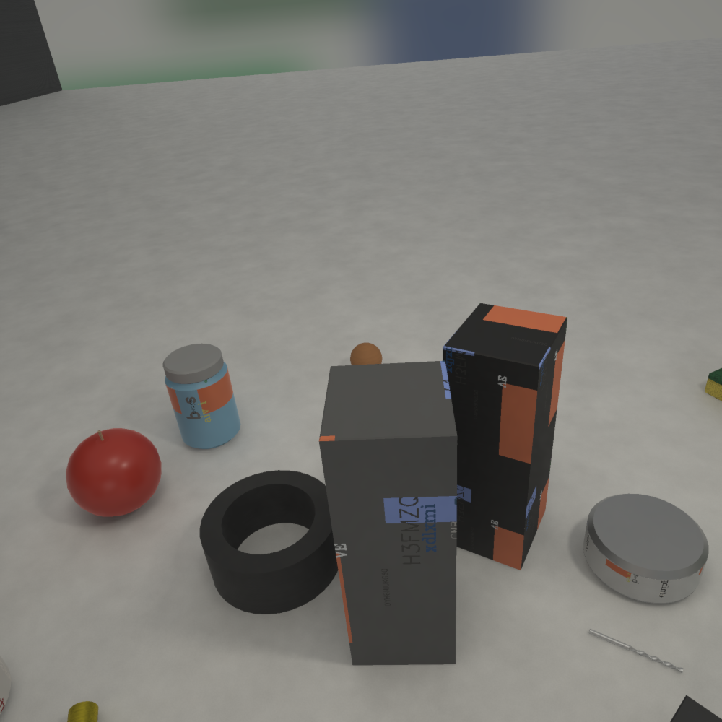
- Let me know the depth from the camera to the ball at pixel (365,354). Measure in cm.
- Looking through the camera, the ball at pixel (365,354) is about 70.8cm away.
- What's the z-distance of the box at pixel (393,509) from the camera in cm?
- The camera sees the box at pixel (393,509) at a depth of 33.1cm.
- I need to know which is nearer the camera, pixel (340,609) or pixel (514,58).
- Of pixel (340,609) and pixel (514,58), the lower depth value goes to pixel (340,609).
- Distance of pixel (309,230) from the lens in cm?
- From the viewpoint of this photo, pixel (309,230) is 122.5cm away.
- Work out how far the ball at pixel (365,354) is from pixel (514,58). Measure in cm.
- The ball at pixel (365,354) and pixel (514,58) sit about 388.4cm from each other.
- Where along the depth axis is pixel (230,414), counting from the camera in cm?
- Relative to the camera, pixel (230,414) sits at a depth of 62.5cm.
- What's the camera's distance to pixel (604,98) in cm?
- The z-distance from the camera to pixel (604,98) is 230.4cm.
